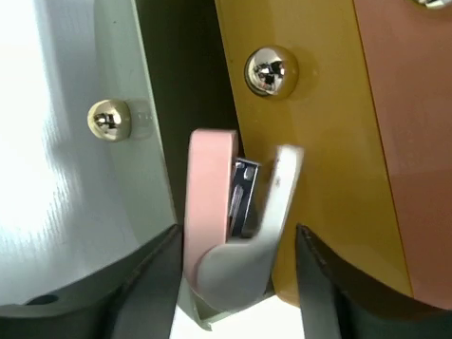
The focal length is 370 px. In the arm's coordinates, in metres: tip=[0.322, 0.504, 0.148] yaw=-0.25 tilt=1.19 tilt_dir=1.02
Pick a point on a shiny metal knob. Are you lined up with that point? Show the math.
Shiny metal knob: at (272, 67)
Going straight down, the gripper lands at: (239, 234)
Offset right in the image ≈ 0.004 m
Offset up in the image ≈ 0.067 m
Image right, in the arm's axes = (cos(yaw), sin(yaw)) = (cos(-0.25), sin(-0.25)) = (0.969, -0.247)
Image up, in the arm's axes = (-sin(yaw), cos(yaw)) = (0.247, 0.969)
Move = offset right × image right + offset up × image up = 0.004 × (0.969, -0.247) + 0.067 × (0.247, 0.969) = (0.020, 0.064) m
Goal = tip + move = (0.322, 0.504) + (0.020, 0.064) = (0.342, 0.568) m
Length of the move = √(0.020² + 0.064²) = 0.067 m
Lined up (within 0.02 m)? 0.067 ≥ 0.02, so no
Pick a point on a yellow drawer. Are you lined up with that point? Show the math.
Yellow drawer: at (291, 4)
Going straight down, the gripper lands at: (239, 234)
Offset right in the image ≈ 0.007 m
Offset up in the image ≈ 0.094 m
Image right, in the arm's axes = (cos(yaw), sin(yaw)) = (cos(-0.25), sin(-0.25)) = (0.969, -0.247)
Image up, in the arm's axes = (-sin(yaw), cos(yaw)) = (0.247, 0.969)
Move = offset right × image right + offset up × image up = 0.007 × (0.969, -0.247) + 0.094 × (0.247, 0.969) = (0.030, 0.089) m
Goal = tip + move = (0.322, 0.504) + (0.030, 0.089) = (0.352, 0.593) m
Length of the move = √(0.030² + 0.089²) = 0.094 m
Lined up (within 0.02 m)? 0.094 ≥ 0.02, so no
